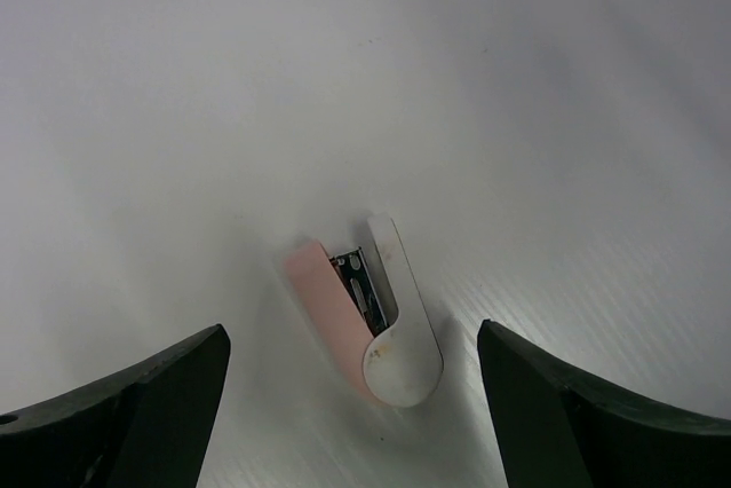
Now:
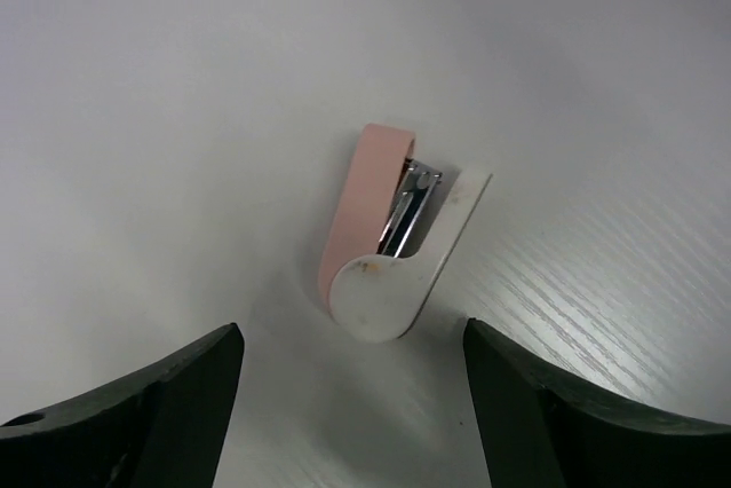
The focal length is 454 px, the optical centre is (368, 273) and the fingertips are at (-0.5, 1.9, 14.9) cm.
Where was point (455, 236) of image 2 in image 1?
[411, 276]
